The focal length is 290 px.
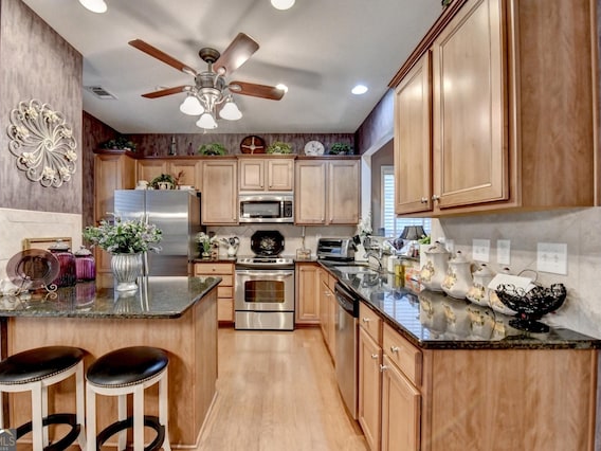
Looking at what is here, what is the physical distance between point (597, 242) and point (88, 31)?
3.24m

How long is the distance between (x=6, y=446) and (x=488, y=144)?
2.62 meters

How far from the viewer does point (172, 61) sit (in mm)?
1942

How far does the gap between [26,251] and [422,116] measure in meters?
2.48

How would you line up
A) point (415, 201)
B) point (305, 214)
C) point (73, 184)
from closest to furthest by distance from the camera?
point (415, 201) < point (73, 184) < point (305, 214)

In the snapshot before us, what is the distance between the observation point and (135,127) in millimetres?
4182

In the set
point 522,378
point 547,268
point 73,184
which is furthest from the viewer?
point 73,184

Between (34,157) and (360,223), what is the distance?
3540 millimetres

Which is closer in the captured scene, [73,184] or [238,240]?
[73,184]

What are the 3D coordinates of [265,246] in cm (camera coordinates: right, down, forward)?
(-55, 32, 450)

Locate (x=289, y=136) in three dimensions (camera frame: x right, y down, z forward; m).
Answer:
(-0.18, -1.37, 4.53)

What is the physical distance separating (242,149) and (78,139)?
7.24 ft

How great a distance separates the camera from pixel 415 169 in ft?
5.92

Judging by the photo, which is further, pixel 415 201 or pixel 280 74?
pixel 280 74

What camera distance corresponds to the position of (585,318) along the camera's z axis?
1157 millimetres

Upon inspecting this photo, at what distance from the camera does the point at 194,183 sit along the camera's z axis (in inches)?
164

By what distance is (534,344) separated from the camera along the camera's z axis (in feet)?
3.52

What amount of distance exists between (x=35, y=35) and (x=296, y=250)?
352 centimetres

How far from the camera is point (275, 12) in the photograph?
6.53 feet

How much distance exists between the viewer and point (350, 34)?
223 centimetres

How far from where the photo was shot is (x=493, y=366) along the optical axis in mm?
1089

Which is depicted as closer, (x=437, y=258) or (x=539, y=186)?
(x=539, y=186)

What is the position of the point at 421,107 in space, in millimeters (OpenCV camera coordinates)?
(681, -666, 1700)
